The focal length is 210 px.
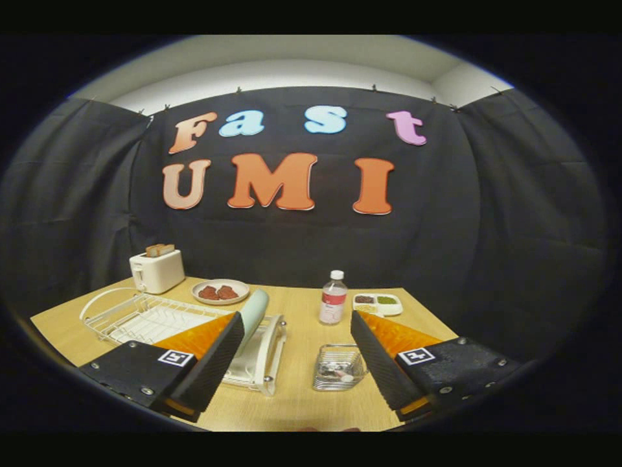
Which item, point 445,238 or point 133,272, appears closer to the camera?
point 133,272

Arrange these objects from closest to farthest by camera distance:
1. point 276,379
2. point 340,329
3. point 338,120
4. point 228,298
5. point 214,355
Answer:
point 214,355, point 276,379, point 340,329, point 228,298, point 338,120

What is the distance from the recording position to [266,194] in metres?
0.785

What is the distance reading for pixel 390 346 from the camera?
0.283ft

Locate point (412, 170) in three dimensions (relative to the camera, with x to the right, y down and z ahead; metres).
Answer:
(0.417, -0.295, 0.760)

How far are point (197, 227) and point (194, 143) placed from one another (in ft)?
1.509

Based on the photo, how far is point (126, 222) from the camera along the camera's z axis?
2.574ft

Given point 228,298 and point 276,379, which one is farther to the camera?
point 228,298

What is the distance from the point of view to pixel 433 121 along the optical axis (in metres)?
0.735

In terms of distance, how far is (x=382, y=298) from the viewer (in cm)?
66.3

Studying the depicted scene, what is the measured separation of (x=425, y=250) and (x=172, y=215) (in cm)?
110.6

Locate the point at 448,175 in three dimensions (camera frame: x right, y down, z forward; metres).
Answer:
(0.600, -0.291, 0.749)

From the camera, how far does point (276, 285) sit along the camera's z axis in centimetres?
81.2

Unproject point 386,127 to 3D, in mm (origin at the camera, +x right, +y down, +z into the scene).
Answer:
(328, -510, 750)

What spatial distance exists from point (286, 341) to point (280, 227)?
48.1 centimetres

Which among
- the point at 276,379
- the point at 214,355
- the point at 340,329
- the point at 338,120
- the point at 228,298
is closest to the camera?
the point at 214,355

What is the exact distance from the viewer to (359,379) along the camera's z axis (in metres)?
0.250

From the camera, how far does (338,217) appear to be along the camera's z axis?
0.785m

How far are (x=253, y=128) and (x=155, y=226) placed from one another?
0.697 m

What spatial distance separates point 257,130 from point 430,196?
773mm

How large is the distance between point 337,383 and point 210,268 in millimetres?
746

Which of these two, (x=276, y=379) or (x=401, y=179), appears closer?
(x=276, y=379)

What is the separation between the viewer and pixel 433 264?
0.780 m
